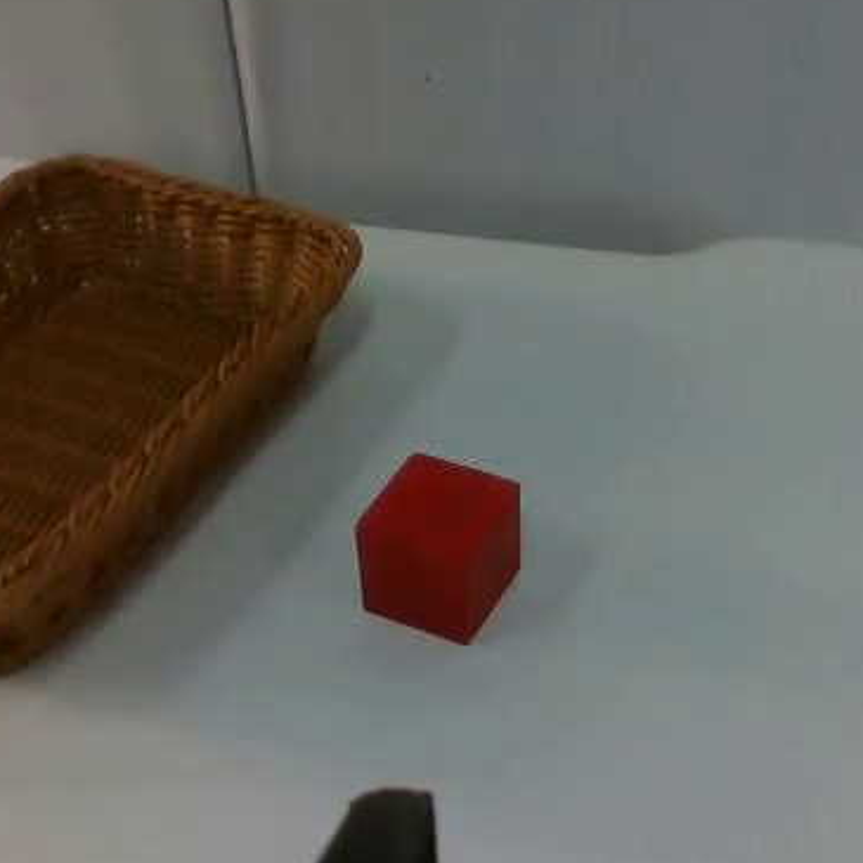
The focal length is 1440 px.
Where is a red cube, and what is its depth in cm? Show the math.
Pixel: (440, 533)
Edges: (412, 624), (464, 467)
Size in the image = sqrt((464 - 412)**2 + (624 - 467)**2) = 165 px
Physical size ~ 6.6 cm
Distance from the camera = focal length * physical size / size in the image = 1440 * 6.6 / 165 = 57.6 cm
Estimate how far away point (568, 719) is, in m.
0.544
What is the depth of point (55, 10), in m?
0.790
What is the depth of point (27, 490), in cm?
62.9
